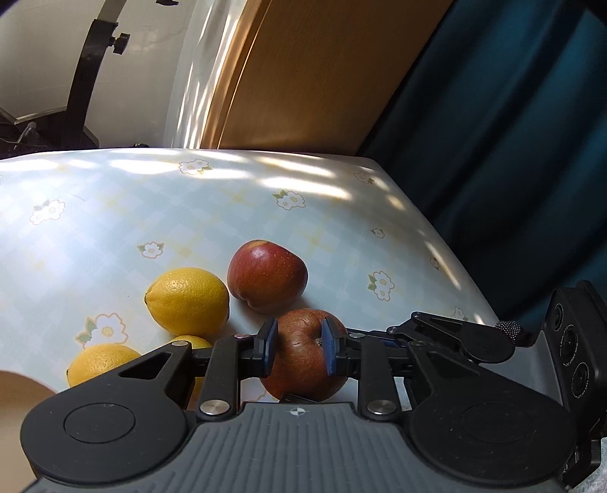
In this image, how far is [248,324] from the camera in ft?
0.814

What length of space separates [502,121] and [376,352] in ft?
1.796

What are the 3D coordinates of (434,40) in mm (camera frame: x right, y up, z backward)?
(260, 417, -378)

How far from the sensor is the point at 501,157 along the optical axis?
1.345ft

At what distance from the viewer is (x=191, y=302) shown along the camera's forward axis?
186 millimetres

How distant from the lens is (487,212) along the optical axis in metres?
0.462

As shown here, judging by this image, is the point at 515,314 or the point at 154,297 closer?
the point at 154,297

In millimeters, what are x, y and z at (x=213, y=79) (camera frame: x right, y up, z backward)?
(-152, 318, -419)

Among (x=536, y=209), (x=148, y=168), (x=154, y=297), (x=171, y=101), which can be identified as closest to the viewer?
(x=154, y=297)

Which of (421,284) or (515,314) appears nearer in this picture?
(421,284)

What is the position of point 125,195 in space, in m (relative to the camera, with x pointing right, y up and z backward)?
(-0.198, 0.070, -0.274)

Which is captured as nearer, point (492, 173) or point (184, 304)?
point (184, 304)

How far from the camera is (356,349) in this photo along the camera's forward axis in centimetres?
10.8

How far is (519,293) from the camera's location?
0.436 m

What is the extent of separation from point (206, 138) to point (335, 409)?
1.599 ft

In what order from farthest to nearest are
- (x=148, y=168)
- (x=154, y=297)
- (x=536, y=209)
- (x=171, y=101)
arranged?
(x=171, y=101), (x=536, y=209), (x=148, y=168), (x=154, y=297)

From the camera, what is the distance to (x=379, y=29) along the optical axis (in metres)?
0.337

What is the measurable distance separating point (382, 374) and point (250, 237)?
0.839 feet

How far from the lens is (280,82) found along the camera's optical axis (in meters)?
0.378

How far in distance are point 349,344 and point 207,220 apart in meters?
0.239

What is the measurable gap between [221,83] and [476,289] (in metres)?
0.566

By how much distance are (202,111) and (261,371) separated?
0.550 meters

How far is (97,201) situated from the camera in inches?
9.95
